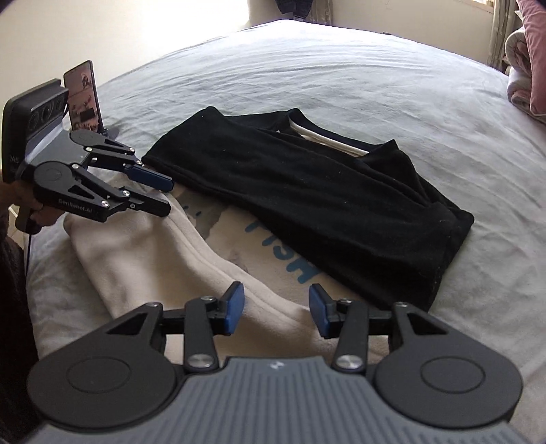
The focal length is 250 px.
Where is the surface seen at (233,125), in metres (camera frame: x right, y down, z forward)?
(-0.057, -0.139, 0.326)

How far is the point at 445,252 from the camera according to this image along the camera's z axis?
0.155m

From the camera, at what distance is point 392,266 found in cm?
16.8

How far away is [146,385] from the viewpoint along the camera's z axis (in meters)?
0.045

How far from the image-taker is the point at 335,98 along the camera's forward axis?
388 mm

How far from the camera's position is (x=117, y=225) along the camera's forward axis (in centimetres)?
20.9

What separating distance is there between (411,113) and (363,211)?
0.267m

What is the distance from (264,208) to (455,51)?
2.275m

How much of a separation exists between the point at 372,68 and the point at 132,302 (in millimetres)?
678

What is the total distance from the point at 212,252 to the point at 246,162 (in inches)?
5.18

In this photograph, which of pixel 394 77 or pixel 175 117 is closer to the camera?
pixel 175 117

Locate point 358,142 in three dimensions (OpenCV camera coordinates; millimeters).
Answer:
(101, -103, 286)

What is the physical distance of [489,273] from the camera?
0.161 meters

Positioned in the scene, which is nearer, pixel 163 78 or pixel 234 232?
pixel 234 232

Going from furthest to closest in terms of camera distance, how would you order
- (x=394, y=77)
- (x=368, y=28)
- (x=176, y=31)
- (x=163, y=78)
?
(x=368, y=28) > (x=176, y=31) > (x=163, y=78) > (x=394, y=77)

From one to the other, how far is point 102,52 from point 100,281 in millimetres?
1862

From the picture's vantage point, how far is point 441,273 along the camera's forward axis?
6.15 inches

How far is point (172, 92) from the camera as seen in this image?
1.740 feet

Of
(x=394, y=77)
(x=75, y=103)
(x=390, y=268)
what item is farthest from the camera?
(x=394, y=77)

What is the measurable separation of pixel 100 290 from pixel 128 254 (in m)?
0.043

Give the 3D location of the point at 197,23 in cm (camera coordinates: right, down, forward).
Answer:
(-63.2, -164.7, 149.5)

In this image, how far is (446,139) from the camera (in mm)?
290

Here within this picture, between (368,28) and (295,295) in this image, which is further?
(368,28)
